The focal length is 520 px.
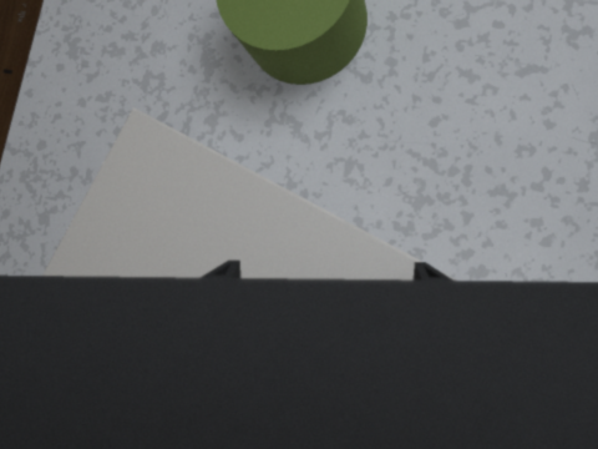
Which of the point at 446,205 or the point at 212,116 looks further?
the point at 212,116

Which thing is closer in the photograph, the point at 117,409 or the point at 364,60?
the point at 117,409

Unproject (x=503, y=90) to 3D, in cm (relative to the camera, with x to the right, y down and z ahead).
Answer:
(7.4, -4.9, 18.3)

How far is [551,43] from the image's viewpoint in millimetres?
180

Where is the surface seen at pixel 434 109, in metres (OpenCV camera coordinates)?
(0.050, -0.043, 0.189)

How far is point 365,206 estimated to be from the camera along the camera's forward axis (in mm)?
191

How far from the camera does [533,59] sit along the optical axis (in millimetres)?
181

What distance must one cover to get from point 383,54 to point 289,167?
56 mm

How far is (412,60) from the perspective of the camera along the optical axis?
7.59 inches

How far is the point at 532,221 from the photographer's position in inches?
6.91

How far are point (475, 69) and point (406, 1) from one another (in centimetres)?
3.8

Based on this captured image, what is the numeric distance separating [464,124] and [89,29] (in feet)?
0.54

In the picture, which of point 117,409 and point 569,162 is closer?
point 117,409

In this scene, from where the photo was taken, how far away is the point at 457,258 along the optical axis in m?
0.18

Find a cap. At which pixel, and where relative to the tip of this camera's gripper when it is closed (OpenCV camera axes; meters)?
(298, 35), offset (-0.007, -0.074, 0.042)

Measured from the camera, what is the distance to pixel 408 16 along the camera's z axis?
195mm

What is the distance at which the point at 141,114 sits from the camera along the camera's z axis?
0.547ft

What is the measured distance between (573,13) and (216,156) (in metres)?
0.14
